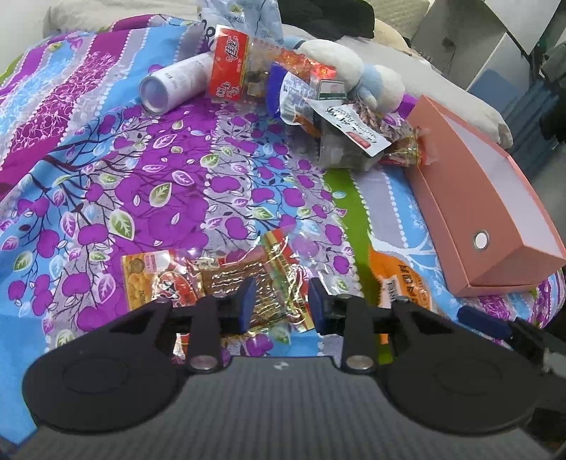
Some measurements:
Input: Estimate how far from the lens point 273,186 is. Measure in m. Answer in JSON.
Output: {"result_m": 0.279}
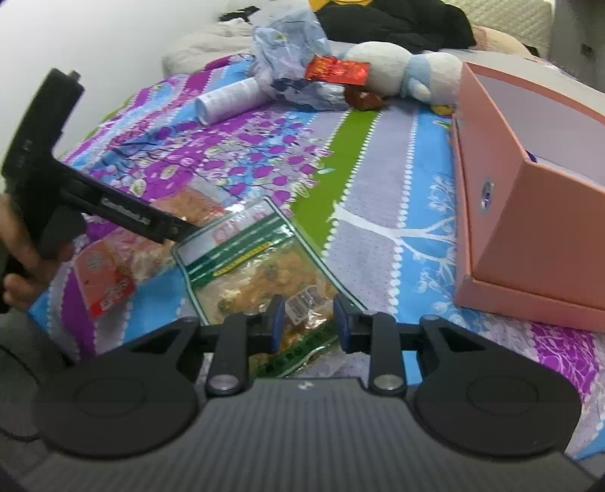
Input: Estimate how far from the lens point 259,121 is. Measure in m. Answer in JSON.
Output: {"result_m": 0.418}
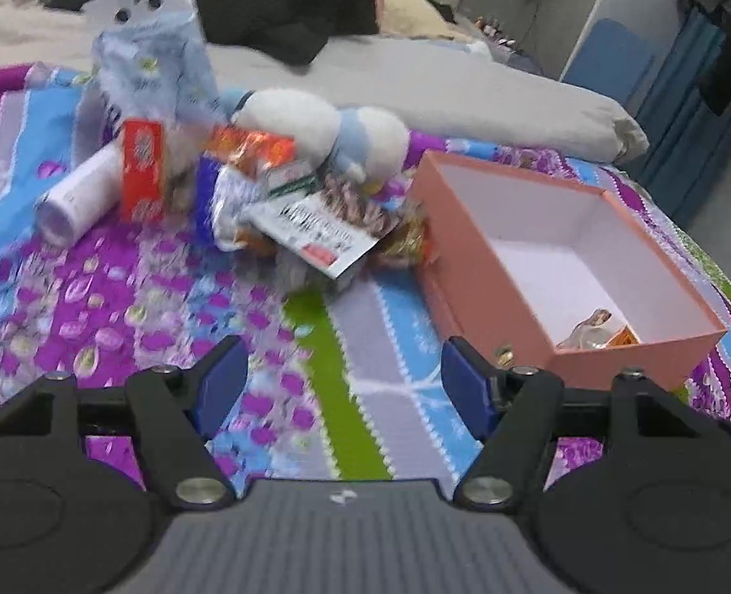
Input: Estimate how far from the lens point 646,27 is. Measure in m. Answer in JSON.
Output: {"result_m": 1.888}
